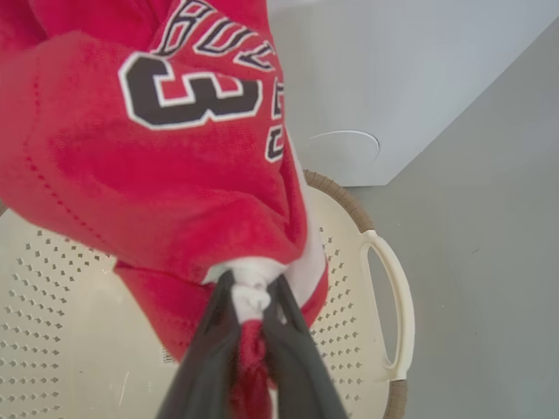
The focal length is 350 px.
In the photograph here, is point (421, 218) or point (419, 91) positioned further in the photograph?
point (421, 218)

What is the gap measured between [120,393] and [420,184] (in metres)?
0.440

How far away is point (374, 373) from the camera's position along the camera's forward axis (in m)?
0.236

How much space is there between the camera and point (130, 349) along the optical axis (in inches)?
12.41

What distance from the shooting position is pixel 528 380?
0.419 m

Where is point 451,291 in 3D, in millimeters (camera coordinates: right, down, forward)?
(216, 103, 440)

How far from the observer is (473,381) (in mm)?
400

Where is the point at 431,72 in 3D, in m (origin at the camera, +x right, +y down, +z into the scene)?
(0.113, -0.102, 0.263)

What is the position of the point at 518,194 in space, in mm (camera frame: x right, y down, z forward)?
(365, -22, 540)

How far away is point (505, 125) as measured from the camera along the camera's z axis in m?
0.600

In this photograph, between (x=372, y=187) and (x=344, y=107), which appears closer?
(x=344, y=107)

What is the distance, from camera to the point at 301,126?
0.300 meters

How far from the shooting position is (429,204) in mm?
485

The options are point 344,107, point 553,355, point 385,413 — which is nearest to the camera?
point 385,413

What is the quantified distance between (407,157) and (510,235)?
23.9cm

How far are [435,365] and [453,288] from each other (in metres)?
0.100

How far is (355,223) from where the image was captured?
26.1 centimetres

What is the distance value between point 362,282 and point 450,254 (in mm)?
258

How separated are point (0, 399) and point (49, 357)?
5.3cm

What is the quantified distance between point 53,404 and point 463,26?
0.408 meters

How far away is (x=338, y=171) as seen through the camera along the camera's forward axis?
0.390 metres

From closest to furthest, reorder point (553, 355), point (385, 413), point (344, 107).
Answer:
point (385, 413) → point (344, 107) → point (553, 355)

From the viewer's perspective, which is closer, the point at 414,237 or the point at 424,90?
the point at 424,90
